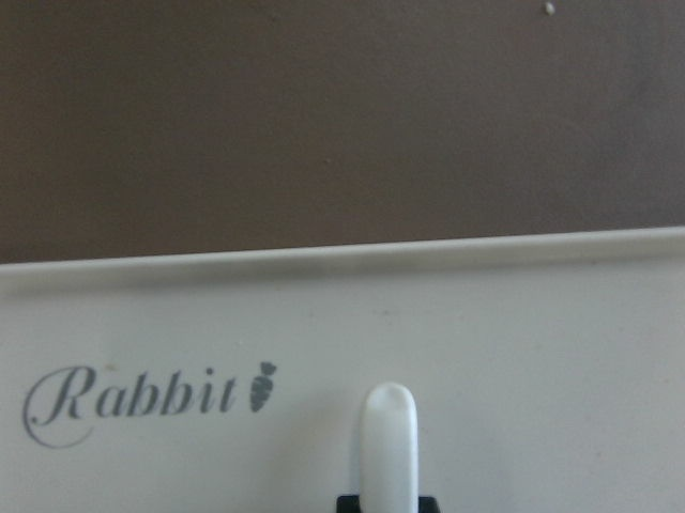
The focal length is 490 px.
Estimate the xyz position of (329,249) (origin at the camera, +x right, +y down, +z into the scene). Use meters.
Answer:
(-0.005, -0.002, 0.165)

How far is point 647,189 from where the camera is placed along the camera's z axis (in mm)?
164

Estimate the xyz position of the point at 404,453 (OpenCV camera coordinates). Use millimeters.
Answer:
(19, 64, 158)

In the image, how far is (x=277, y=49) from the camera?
167 mm

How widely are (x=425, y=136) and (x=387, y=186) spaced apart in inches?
0.83

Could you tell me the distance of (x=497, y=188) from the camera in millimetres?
166

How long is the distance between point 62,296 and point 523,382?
15.7 cm

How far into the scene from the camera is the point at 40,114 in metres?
0.17

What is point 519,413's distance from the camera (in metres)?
0.16

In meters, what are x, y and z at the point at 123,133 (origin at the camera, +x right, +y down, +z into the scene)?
(-0.075, -0.042, 0.169)

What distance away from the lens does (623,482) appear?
0.16 meters

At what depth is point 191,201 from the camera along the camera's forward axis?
16.8cm

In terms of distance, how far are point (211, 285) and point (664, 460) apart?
16.1 cm

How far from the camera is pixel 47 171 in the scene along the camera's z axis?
16.9cm

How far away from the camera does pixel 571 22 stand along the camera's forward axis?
0.540 feet

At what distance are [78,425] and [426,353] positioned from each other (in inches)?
4.73
